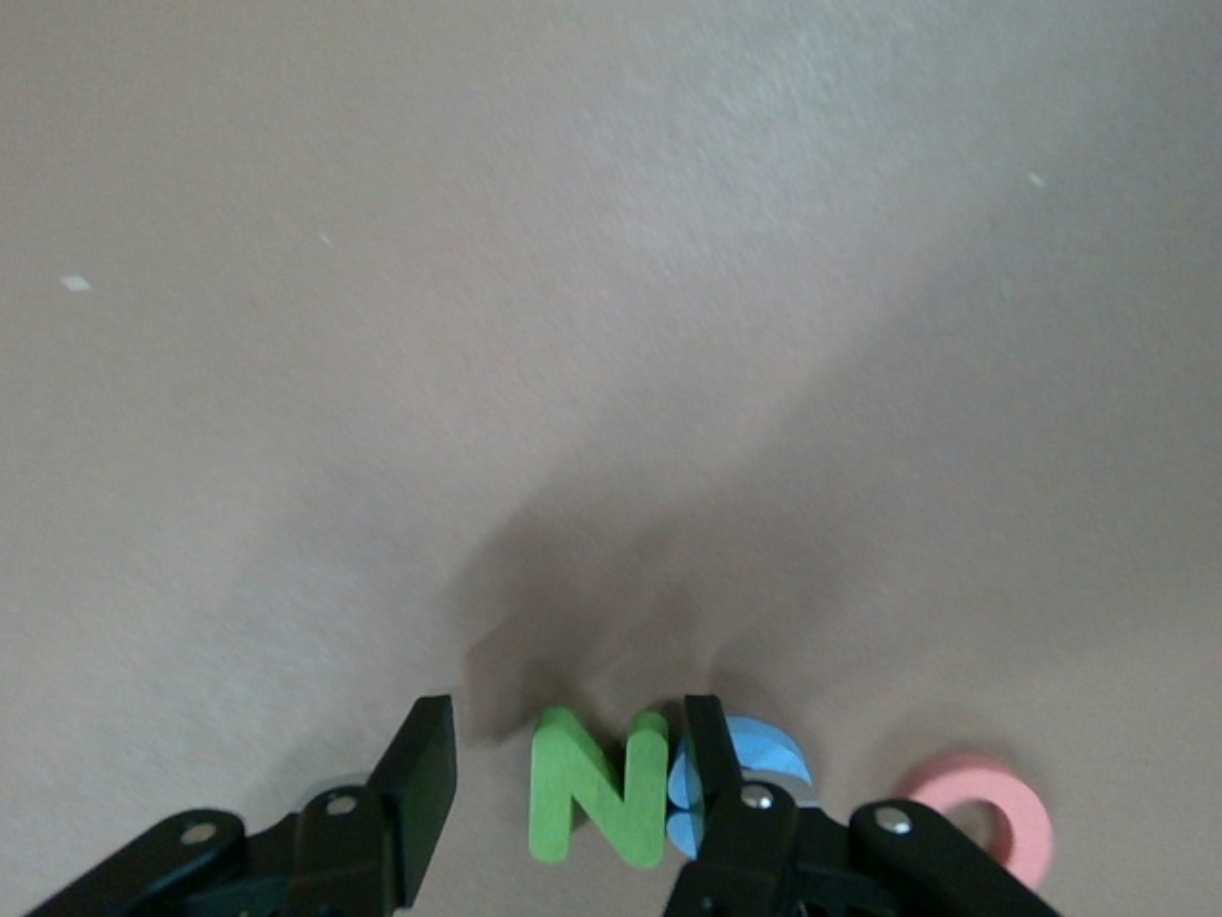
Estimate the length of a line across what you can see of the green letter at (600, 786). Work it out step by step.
Physical span ~ 2.9 cm
Edge pixels: (530, 782), (666, 791)
Apparent span = sqrt((666 - 530)**2 + (791 - 782)**2) = 136 px
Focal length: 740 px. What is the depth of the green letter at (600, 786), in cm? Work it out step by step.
Depth = focal length * physical span / apparent span = 740 * 2.9 / 136 = 15.8 cm
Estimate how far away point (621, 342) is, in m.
0.16
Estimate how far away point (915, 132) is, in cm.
15.0
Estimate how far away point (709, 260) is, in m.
0.15
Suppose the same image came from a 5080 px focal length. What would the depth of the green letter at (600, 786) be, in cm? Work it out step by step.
Depth = focal length * physical span / apparent span = 5080 * 2.9 / 136 = 108.3 cm
